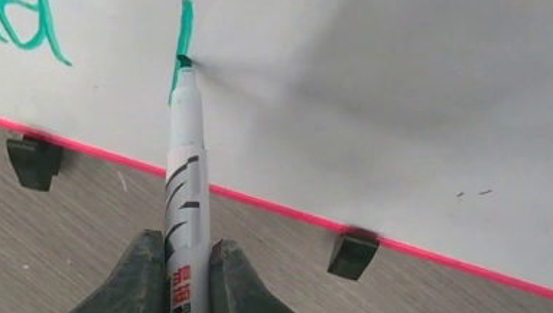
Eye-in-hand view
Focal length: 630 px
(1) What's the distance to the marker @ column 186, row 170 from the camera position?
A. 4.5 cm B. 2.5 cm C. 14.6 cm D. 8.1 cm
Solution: C
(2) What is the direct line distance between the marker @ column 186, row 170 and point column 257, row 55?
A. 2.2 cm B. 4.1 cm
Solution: B
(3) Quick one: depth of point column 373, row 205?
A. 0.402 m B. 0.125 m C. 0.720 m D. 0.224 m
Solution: D
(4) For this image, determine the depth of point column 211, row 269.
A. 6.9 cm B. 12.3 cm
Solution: B
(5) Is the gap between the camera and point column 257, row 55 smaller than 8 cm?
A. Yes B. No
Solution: B
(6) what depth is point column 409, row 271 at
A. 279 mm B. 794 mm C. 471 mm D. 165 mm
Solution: A
